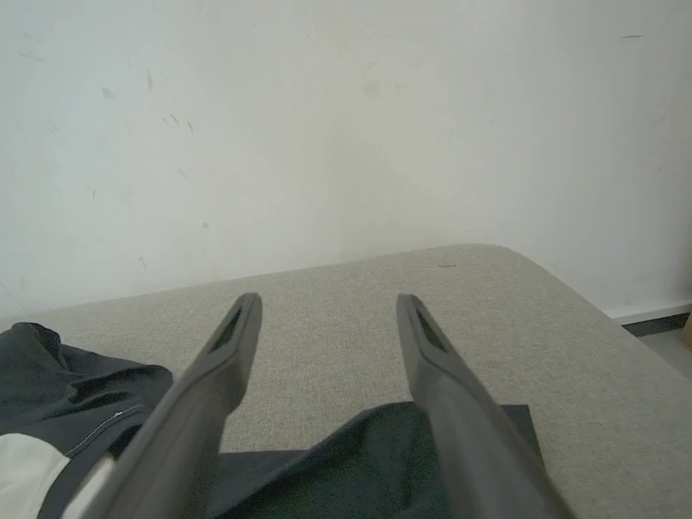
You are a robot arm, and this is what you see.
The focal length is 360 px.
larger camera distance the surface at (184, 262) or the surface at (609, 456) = The surface at (184, 262).
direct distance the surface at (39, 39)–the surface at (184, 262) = 0.36 metres.
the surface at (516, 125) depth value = 0.54 metres.
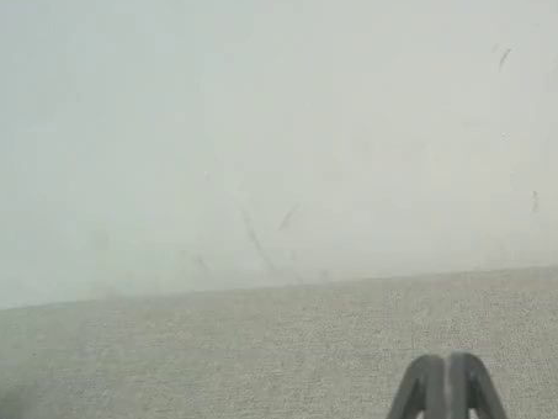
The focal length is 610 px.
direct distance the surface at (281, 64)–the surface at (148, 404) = 0.29 metres.
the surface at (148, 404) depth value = 0.36 metres.
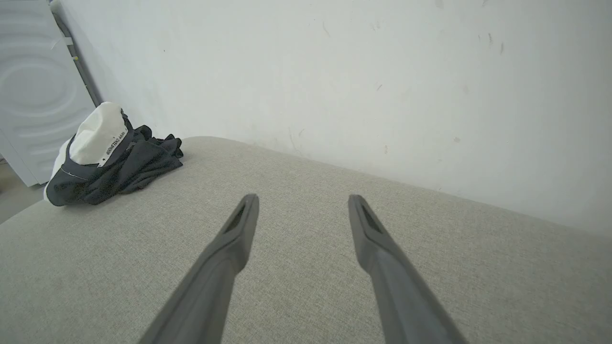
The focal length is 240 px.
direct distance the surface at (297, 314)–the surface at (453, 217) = 0.24 metres.
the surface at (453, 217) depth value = 0.31 metres.
